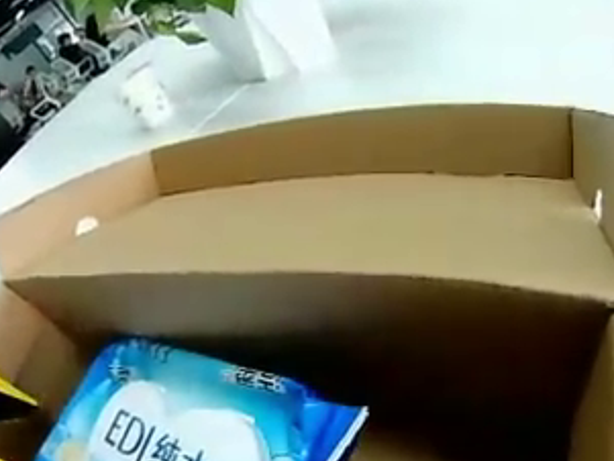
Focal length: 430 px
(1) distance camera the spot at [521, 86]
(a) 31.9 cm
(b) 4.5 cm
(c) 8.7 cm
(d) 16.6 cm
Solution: (a) 31.9 cm
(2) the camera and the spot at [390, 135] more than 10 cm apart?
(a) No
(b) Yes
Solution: (b) Yes
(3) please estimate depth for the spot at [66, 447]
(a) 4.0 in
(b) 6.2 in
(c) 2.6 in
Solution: (b) 6.2 in
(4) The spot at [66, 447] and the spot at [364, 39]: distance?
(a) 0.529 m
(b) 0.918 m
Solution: (a) 0.529 m
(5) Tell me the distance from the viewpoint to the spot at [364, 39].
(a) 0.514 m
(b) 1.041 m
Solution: (a) 0.514 m
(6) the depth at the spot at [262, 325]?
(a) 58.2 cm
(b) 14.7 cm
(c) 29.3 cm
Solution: (b) 14.7 cm
